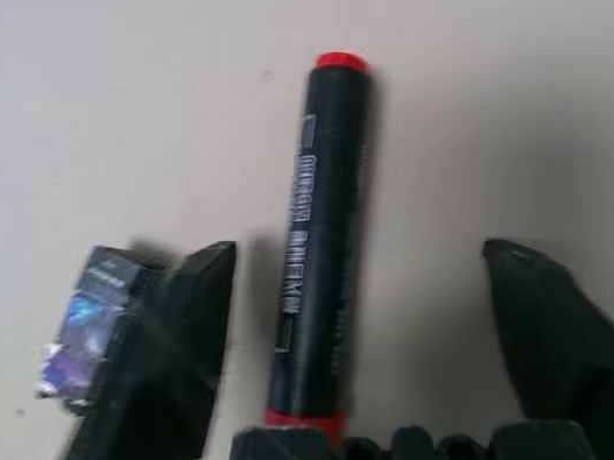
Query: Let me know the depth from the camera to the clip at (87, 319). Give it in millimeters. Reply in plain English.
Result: The clip at (87, 319) sits about 118 mm away.
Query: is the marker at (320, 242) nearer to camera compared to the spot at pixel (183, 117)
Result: yep
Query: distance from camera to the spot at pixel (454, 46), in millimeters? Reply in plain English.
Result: Looks like 128 mm.
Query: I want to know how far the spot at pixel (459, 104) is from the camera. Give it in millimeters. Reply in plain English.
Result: I'd say 125 mm.
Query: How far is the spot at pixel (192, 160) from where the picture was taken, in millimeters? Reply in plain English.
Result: 138 mm.
